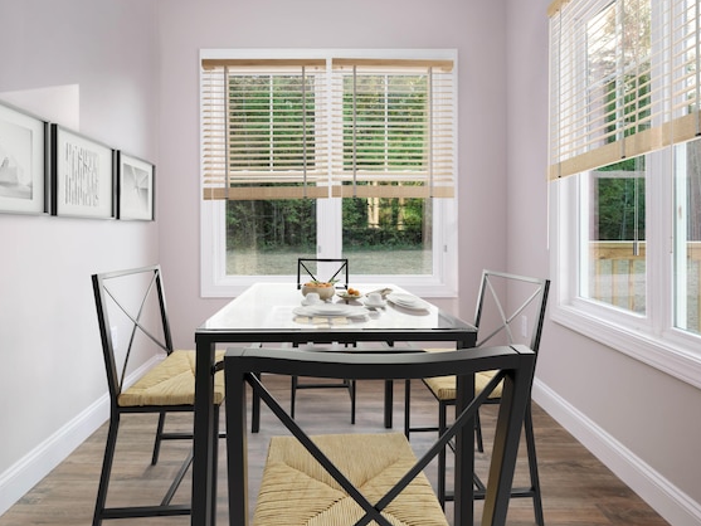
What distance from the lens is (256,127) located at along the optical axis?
3628 millimetres

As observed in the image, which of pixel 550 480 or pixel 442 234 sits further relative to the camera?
pixel 442 234

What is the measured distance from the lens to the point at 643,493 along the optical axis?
6.58 ft

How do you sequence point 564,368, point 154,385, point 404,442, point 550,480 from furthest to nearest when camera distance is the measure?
point 564,368 > point 550,480 > point 154,385 > point 404,442

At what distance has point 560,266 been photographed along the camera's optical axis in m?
2.84

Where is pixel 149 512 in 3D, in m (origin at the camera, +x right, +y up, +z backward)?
(-0.65, -0.81, -1.63)

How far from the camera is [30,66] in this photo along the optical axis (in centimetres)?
203

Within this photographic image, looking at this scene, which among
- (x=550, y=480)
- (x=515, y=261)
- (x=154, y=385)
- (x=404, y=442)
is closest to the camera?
(x=404, y=442)

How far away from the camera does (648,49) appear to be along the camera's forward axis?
208 centimetres

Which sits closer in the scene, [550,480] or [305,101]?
[550,480]

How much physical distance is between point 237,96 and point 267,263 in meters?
1.22

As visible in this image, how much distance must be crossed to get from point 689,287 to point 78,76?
9.14 feet

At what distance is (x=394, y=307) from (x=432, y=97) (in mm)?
2153

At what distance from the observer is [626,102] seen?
7.41 ft

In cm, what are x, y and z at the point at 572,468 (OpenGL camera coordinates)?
(96, -89, -225)

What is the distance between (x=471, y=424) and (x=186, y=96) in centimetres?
319

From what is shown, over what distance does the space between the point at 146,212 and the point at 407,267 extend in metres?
1.87

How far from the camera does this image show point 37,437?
207cm

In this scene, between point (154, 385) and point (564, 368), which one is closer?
point (154, 385)

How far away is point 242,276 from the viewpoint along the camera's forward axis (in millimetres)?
3741

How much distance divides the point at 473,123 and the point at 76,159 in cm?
257

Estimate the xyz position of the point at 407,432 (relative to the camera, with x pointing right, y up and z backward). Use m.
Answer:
(0.26, -0.78, -2.38)

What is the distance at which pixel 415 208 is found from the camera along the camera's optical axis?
12.4ft
